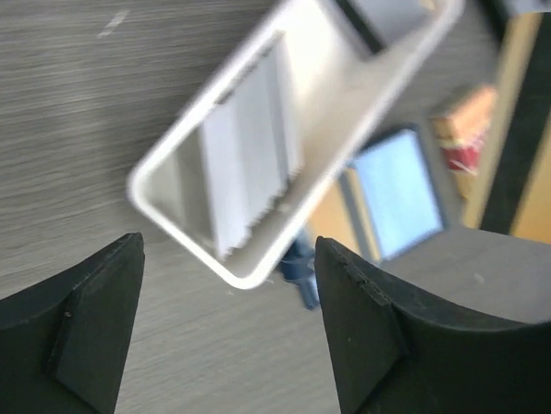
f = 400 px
Input: Right or left: which way to slide the gripper toward the white tray at 350,87?
Output: right
Input: Does the TCP fall short of the white tray at 350,87 after 40cm along its heading?
Output: no
